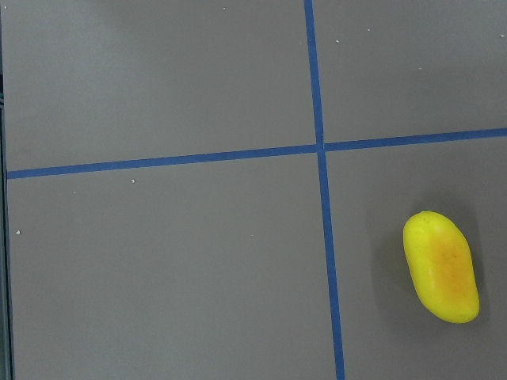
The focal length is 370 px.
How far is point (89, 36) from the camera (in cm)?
46.2
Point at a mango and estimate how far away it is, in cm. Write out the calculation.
Position in the image: (440, 267)
Edge pixels: (429, 210), (451, 322)
Span in the image = sqrt((451 - 429)^2 + (322 - 210)^2) = 114 px
Actual span ≈ 11.5 cm
Distance = focal length * actual span / span in the image = 370 * 11.5 / 114 = 37.3 cm
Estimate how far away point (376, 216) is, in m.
0.426
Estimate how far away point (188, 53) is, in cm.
45.1
